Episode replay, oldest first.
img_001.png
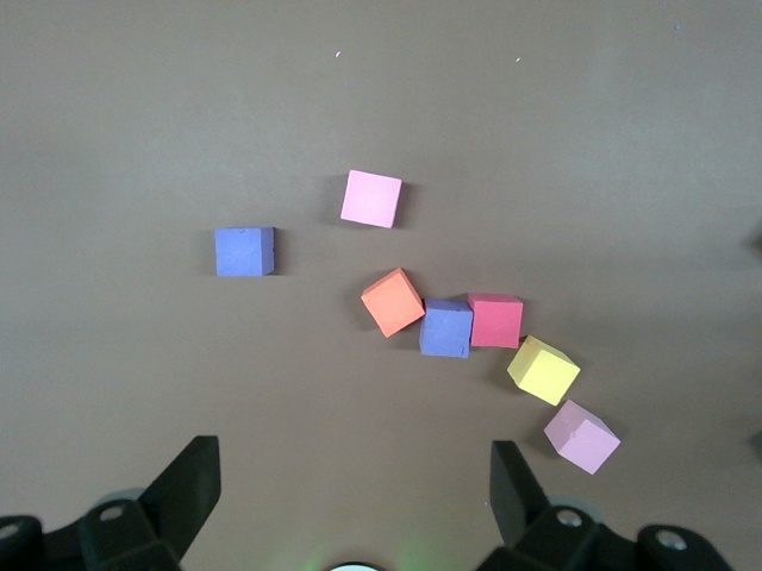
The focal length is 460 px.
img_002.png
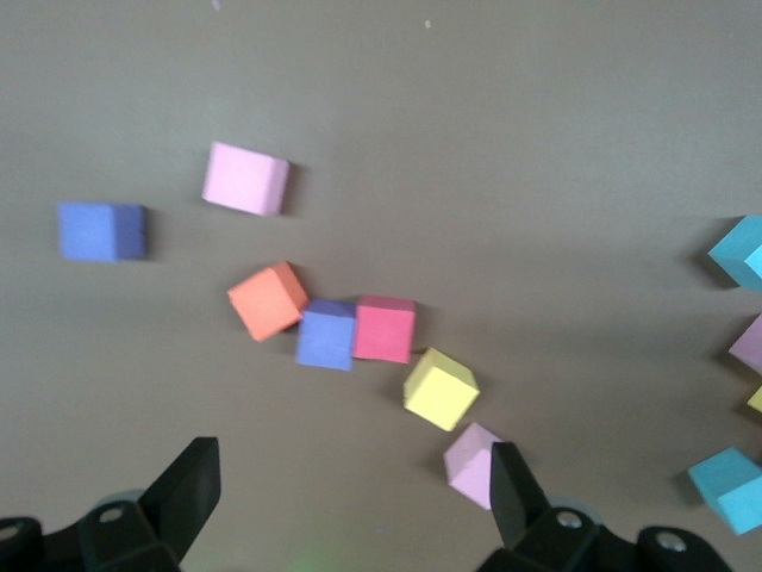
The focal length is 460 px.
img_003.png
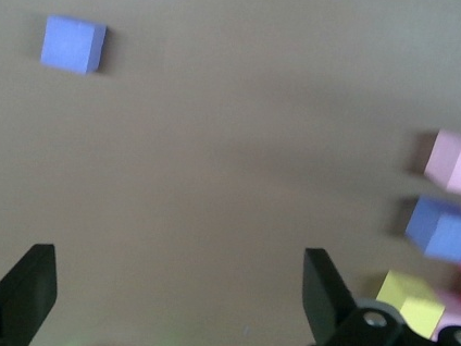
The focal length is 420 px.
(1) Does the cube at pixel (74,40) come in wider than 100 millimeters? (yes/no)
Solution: no
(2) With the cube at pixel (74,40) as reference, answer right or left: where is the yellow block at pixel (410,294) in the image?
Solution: right
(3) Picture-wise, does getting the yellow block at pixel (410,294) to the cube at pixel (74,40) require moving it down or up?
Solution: up
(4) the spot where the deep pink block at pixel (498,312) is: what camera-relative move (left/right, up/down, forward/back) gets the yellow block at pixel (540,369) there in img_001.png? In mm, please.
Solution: left: 58; up: 74; back: 10
